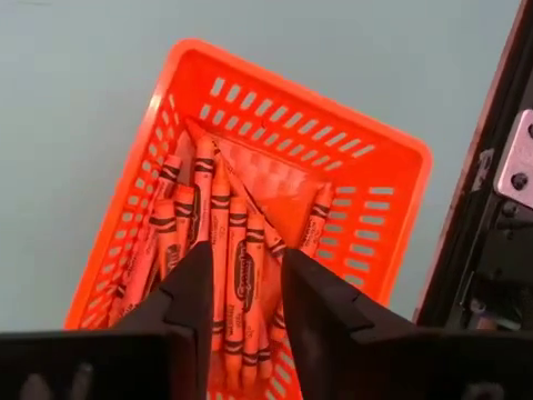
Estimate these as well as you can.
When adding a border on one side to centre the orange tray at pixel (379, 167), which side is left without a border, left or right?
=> Left.
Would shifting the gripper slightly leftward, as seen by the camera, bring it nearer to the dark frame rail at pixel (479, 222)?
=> No.
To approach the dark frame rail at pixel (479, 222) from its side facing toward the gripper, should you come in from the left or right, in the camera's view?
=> Left.
